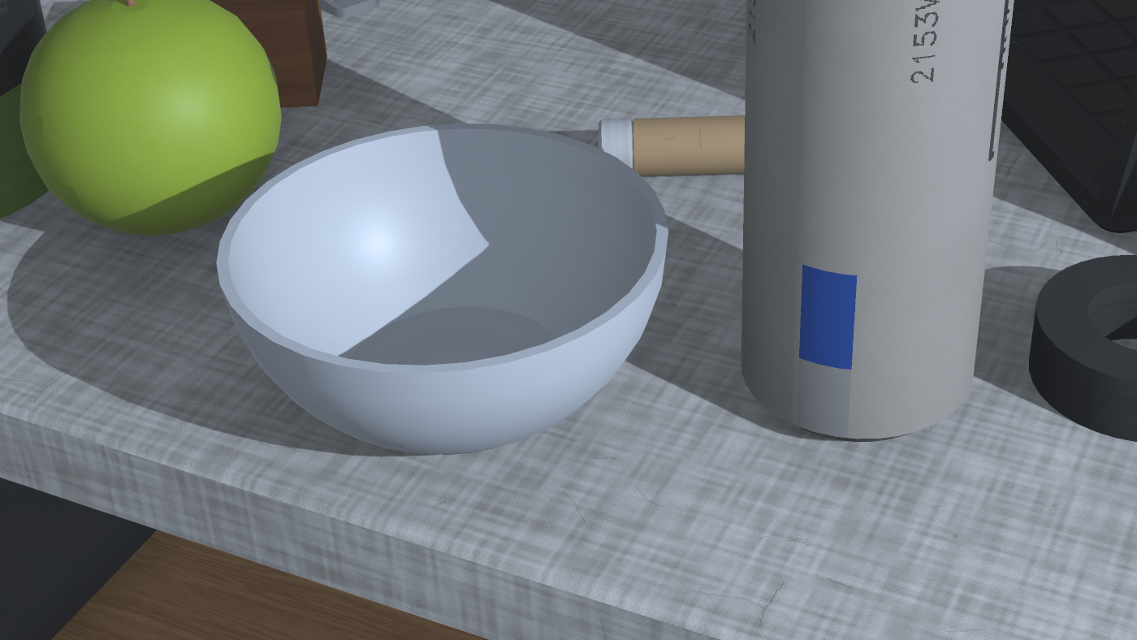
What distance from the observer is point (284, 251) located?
505 millimetres

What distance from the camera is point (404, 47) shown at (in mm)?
671

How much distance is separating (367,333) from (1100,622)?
21.3 cm

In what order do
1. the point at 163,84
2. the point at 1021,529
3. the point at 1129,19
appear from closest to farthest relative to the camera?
1. the point at 1021,529
2. the point at 163,84
3. the point at 1129,19

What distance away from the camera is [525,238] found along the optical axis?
1.725 ft

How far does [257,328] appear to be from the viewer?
17.54 inches

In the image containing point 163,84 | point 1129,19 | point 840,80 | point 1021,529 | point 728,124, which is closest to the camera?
point 840,80

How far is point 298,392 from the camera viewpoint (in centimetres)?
45.2

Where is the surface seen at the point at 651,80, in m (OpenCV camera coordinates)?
(0.029, -0.084, 0.643)

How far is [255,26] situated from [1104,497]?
32.2 cm

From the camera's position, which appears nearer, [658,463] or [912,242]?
[912,242]

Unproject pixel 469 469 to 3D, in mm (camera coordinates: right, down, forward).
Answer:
(-26, 39, 477)

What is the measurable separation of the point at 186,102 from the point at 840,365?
0.206 meters

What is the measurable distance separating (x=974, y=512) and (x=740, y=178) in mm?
168

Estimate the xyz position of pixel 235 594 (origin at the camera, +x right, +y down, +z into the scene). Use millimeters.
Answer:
(-239, 197, 1320)

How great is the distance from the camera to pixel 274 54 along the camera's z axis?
0.626 m

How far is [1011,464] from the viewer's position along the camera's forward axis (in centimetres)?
46.9

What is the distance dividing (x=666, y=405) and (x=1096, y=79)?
0.209 metres

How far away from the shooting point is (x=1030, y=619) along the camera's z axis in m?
0.425

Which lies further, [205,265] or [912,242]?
[205,265]

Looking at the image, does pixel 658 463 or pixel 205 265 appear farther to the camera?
pixel 205 265

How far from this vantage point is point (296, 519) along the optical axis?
1.556 feet

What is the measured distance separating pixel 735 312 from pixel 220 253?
0.489 ft
